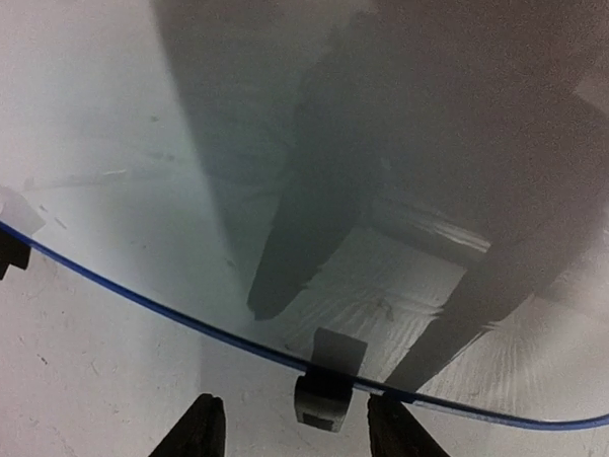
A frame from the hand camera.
Q: Depth of the surface at (102, 58) from the viewer? Measure in inches. Round it. Format: JSON
A: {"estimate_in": 6}
Q: Find out if the surface at (524, 352) is farther than 6 inches from the camera
Format: JSON
A: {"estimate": false}
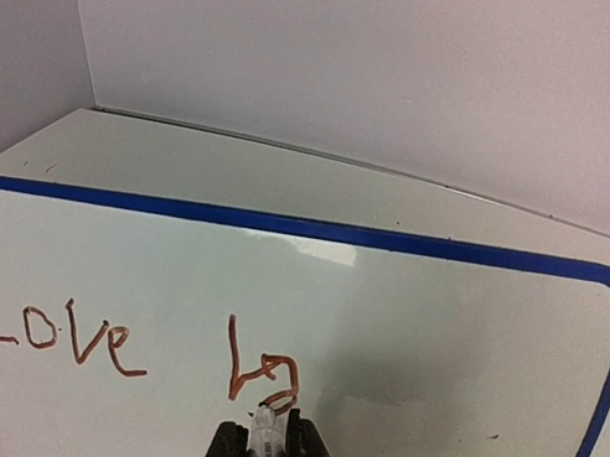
Q: Depth of the surface at (76, 429) from the viewer? Measure in inches. Round it. Format: JSON
A: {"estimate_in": 6}
Q: Find out if the surface at (474, 281) is farther than 3 inches from the camera
Format: JSON
A: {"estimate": true}
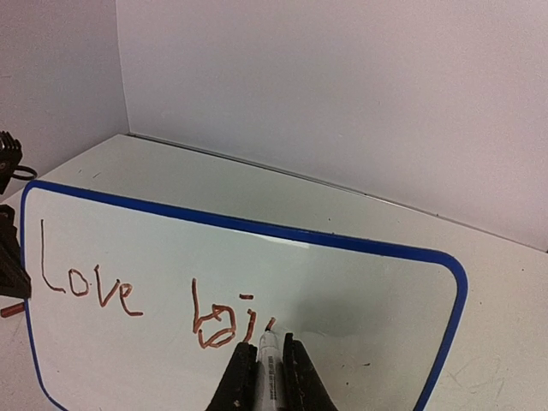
Q: Depth of the surface at (92, 212) from the viewer? Measure in inches. Round it. Format: JSON
A: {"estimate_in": 6}
Q: Find out if the surface at (288, 135) is farther than 53 inches from the camera
Format: JSON
A: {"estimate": false}
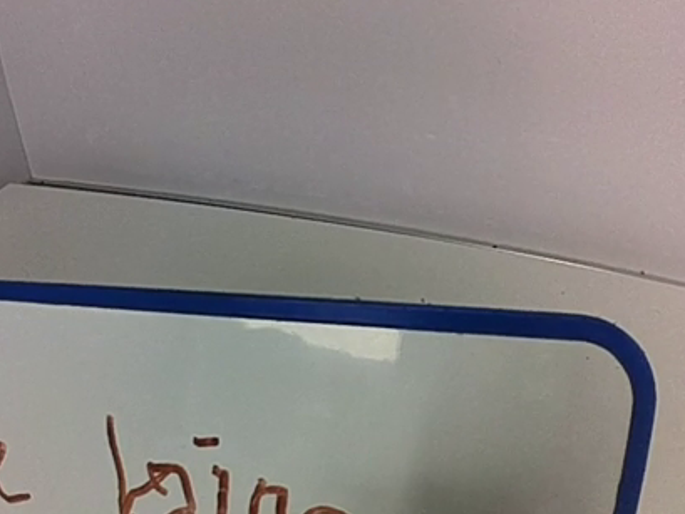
Q: Depth of the surface at (87, 205) from the viewer? Measure in inches. Round it. Format: JSON
A: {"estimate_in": 27}
Q: Find out if the surface at (54, 4) is farther than 17 inches from the camera
Format: JSON
A: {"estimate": true}
